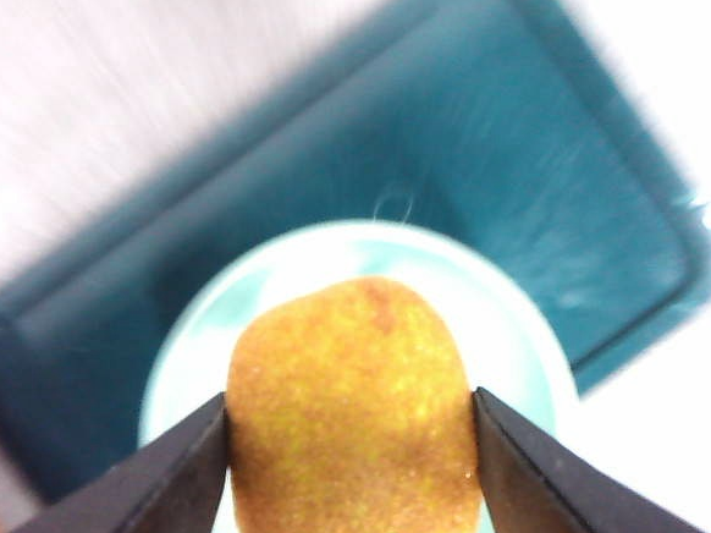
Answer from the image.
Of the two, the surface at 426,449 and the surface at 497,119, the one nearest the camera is the surface at 426,449.
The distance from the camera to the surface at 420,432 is 11 cm.
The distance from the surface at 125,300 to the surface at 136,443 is 6 cm.
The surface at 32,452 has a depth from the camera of 22 cm.
